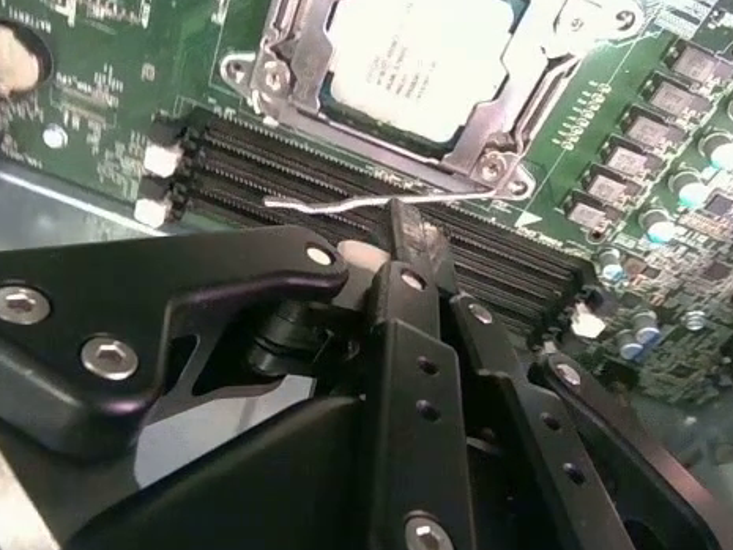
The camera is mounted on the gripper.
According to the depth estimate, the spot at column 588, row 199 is 196 mm from the camera.
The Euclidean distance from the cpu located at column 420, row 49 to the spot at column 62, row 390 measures 136 mm.
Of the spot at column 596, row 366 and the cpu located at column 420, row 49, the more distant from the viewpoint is the spot at column 596, row 366.
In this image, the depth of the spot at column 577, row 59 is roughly 170 mm.
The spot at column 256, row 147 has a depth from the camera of 201 mm.
